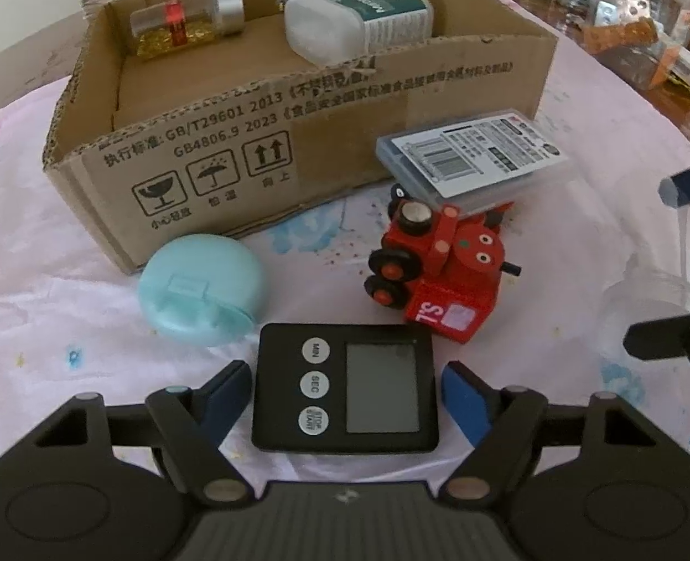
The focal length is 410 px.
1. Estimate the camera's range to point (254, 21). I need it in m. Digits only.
0.310
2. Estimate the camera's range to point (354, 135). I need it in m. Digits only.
0.174
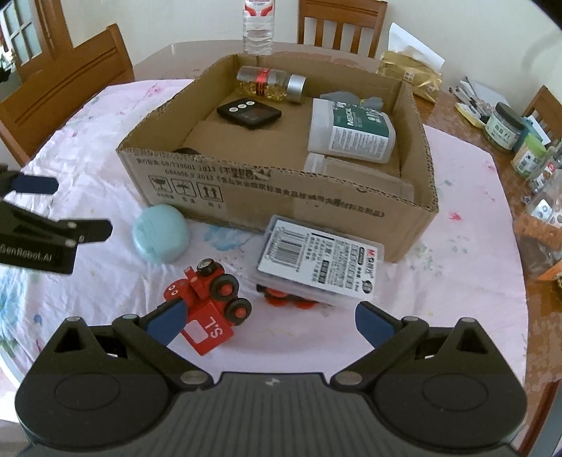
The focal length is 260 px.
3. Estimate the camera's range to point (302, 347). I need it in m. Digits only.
0.178
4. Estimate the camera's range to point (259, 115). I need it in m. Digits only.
0.282
